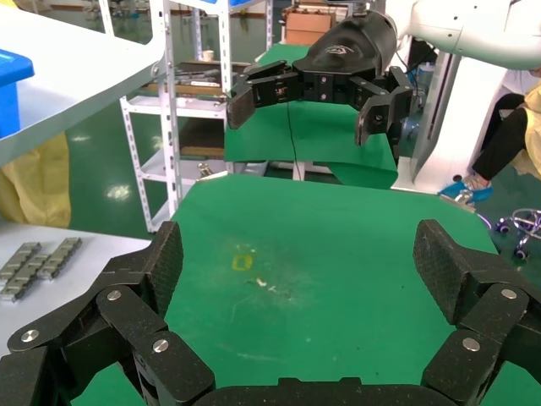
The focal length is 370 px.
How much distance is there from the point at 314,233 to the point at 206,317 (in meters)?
0.267

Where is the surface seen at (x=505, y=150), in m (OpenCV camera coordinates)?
(1.123, -0.252, 1.742)

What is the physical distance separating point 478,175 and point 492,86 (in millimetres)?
438

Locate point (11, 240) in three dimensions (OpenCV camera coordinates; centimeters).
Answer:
(-54.3, 7.9, 76.4)

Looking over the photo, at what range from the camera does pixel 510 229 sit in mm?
2177

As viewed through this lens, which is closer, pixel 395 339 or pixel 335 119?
pixel 395 339

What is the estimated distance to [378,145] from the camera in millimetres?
1475

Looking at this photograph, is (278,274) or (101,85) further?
(278,274)

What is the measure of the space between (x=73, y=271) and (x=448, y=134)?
5.909ft

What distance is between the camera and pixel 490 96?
5.735 feet

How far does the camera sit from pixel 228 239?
652 mm

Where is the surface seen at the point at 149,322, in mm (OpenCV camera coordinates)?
(-31, 31, 94)

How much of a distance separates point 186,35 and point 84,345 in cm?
413.4

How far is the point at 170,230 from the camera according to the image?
143 millimetres

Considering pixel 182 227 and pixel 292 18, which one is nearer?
pixel 182 227

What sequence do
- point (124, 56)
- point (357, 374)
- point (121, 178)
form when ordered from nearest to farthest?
point (357, 374)
point (124, 56)
point (121, 178)

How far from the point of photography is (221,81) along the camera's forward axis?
1626 mm

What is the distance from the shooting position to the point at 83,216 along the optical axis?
1.985m

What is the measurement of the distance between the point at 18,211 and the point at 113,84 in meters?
0.526

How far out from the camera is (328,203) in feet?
2.551

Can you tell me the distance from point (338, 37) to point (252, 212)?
0.415 metres

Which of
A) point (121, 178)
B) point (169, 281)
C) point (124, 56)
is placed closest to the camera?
point (169, 281)

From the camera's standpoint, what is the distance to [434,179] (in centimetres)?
199.2
